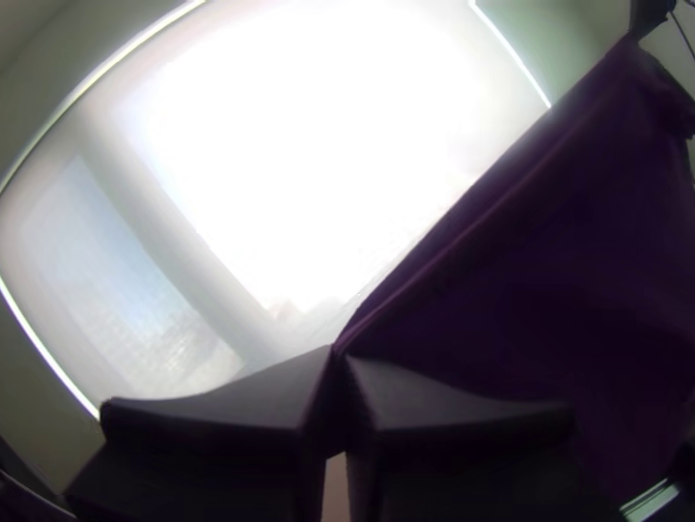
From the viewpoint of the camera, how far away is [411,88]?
89.0 centimetres

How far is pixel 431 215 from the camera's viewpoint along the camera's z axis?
910 millimetres

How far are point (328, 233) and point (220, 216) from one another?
0.281 meters

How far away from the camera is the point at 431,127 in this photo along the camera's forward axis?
0.906 meters

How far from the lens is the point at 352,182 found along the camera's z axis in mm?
864

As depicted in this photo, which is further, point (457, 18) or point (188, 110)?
point (457, 18)

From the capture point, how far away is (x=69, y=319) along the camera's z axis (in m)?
0.714

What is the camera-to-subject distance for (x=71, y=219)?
2.313 feet

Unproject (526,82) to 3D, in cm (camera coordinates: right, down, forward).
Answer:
(67.1, -66.3, 98.3)

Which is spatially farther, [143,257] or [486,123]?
[486,123]

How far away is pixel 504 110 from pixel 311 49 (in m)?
0.656

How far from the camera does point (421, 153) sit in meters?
0.902

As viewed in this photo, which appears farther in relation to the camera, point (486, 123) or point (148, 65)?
point (486, 123)

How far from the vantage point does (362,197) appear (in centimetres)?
87.0

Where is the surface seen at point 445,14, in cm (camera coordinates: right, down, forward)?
(35.5, -87.0, 91.0)

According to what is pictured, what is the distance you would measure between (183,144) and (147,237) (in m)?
0.263

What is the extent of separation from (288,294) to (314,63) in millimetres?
651
